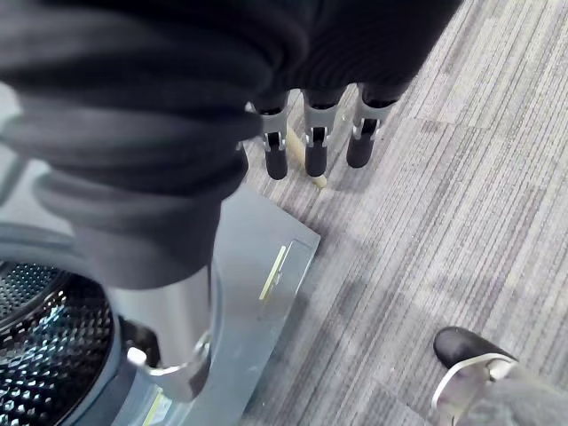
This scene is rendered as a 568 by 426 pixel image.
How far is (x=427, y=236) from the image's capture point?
0.512 m

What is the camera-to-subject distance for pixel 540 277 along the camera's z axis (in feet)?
1.408

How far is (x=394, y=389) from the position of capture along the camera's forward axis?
472 mm

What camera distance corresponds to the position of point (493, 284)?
455mm

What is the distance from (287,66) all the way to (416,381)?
0.548 metres

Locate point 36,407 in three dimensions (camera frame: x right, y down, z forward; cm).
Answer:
(-33.5, 26.0, 39.7)

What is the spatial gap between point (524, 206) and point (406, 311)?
258 millimetres

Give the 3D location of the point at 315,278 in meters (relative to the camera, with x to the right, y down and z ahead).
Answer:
(0.092, 0.106, 0.571)

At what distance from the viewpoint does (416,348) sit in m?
0.474

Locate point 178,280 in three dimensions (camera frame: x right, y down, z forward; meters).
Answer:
(-0.022, 0.013, 0.067)

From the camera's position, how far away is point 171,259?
0.207 ft

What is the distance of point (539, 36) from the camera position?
0.521 meters

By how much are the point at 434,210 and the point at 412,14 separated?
0.532 meters

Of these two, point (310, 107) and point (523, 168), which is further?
point (523, 168)

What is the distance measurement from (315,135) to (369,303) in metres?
0.433

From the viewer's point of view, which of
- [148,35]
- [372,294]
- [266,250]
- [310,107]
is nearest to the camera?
[148,35]

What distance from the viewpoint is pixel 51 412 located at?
39.1cm

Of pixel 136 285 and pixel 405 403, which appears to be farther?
pixel 405 403

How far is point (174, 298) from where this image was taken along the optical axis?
0.069 meters

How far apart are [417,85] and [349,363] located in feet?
1.929

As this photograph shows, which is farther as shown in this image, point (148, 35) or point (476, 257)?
point (476, 257)

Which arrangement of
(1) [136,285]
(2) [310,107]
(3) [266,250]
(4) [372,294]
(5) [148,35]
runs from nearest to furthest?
(5) [148,35] < (1) [136,285] < (2) [310,107] < (3) [266,250] < (4) [372,294]

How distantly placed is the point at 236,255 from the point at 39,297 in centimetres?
41.8
